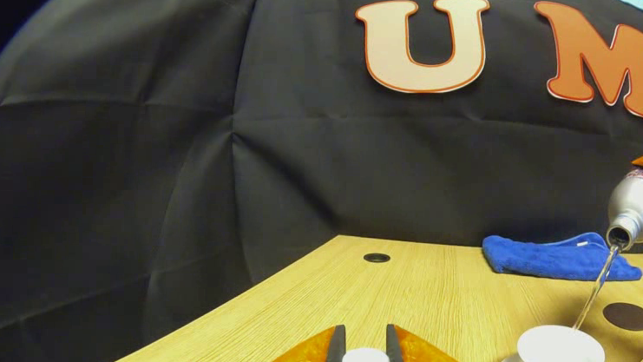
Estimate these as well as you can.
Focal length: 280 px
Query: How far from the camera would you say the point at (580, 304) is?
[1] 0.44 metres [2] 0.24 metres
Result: [2] 0.24 metres
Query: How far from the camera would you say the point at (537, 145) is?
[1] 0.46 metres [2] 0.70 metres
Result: [1] 0.46 metres
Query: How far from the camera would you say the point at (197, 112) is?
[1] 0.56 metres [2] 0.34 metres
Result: [1] 0.56 metres
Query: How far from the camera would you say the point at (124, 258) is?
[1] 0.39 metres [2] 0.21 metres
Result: [1] 0.39 metres
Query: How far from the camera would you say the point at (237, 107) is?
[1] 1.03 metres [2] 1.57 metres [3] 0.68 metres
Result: [3] 0.68 metres
